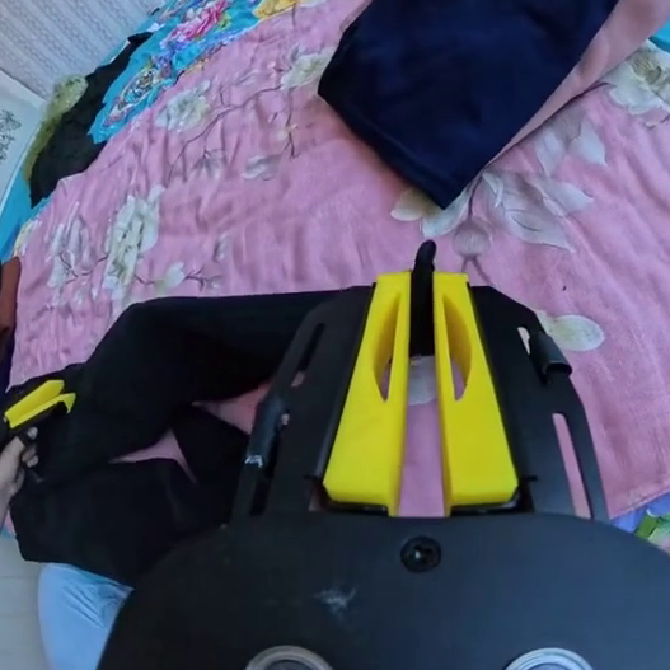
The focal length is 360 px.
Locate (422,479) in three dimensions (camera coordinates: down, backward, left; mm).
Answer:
(107, -247, -59)

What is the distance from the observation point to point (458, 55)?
0.794 feet

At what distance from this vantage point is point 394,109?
29.1 cm

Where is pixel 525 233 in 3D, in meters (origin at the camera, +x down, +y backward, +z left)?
(-0.077, -0.239, -0.145)

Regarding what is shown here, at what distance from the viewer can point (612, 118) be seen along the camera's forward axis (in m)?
0.214

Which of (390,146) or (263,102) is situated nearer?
(390,146)

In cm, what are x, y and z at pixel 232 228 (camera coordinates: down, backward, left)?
(-11.8, -39.9, 12.2)

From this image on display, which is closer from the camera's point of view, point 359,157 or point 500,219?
point 500,219

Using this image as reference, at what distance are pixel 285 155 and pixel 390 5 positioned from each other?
0.683ft

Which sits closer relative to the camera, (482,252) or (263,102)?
(482,252)

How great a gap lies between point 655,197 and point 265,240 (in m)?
0.369

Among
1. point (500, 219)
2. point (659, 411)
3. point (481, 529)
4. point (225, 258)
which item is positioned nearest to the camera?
point (481, 529)

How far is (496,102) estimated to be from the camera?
236 millimetres

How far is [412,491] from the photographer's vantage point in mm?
250

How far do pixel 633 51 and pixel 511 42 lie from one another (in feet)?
0.465

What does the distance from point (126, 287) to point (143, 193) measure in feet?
0.549

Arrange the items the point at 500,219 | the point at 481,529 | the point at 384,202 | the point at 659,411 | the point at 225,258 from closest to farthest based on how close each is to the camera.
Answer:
1. the point at 481,529
2. the point at 659,411
3. the point at 500,219
4. the point at 384,202
5. the point at 225,258

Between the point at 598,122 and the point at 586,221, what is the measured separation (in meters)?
0.112

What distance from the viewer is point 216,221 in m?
0.418

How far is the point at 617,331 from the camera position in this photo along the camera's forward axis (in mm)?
191

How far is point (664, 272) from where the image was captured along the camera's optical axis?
17.9cm

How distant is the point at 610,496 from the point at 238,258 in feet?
1.290

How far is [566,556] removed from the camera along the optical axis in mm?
42
